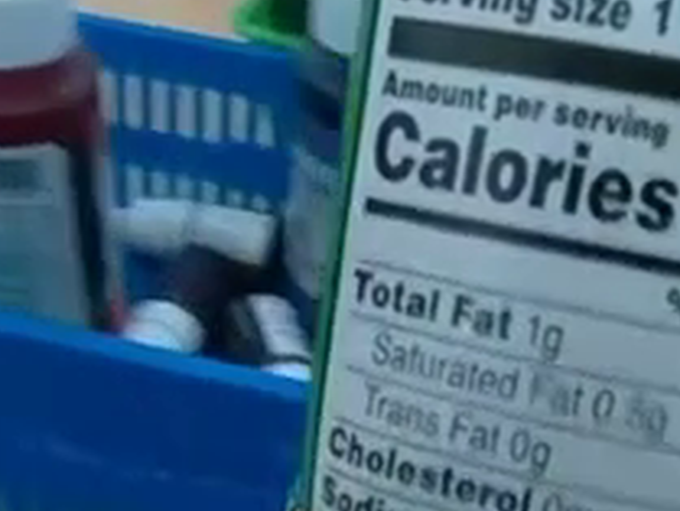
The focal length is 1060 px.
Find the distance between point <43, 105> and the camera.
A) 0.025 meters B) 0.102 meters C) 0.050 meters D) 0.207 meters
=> D
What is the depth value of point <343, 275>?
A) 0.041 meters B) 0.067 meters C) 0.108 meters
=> B
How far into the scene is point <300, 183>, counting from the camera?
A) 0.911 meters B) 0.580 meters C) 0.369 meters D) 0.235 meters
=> D
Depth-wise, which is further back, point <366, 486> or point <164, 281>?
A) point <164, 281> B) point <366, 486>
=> A
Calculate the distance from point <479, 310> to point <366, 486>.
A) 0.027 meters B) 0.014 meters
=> B
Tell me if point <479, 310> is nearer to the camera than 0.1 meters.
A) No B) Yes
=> B
